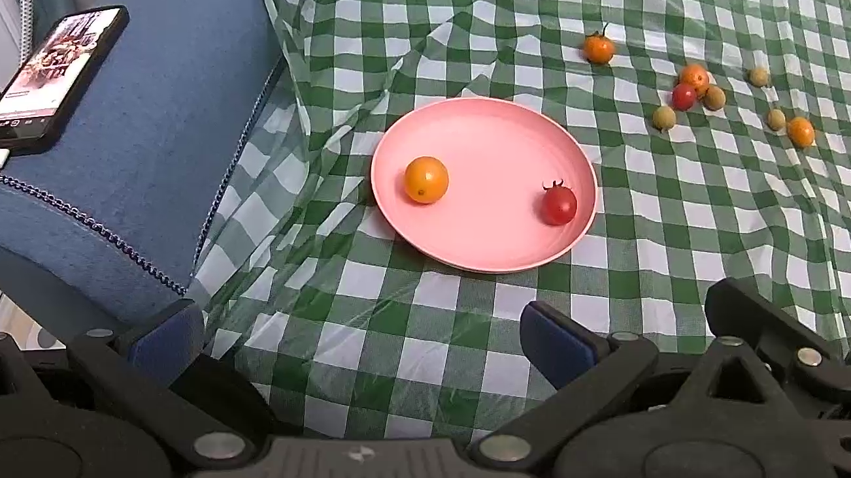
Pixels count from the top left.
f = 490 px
Which would be the incorrect pick if the instruction was 'take the one on the right in this view', the orange fruit near 426,179 or the red tomato near 558,205?

The orange fruit

From the camera's view, which of the two is not the leftmost: the orange fruit near 426,179 or the glassy-screened phone?

The orange fruit

A robot computes the horizontal offset from the red tomato near 558,205 to the glassy-screened phone in image pixels, with x increasing rightward. Is that offset negative or positive?

Negative

Plotting raw top-origin pixel (x, y) centers on a standard y-up chart, which point sits nearer the chart's top, the orange fruit near 426,179 or the glassy-screened phone?

The orange fruit

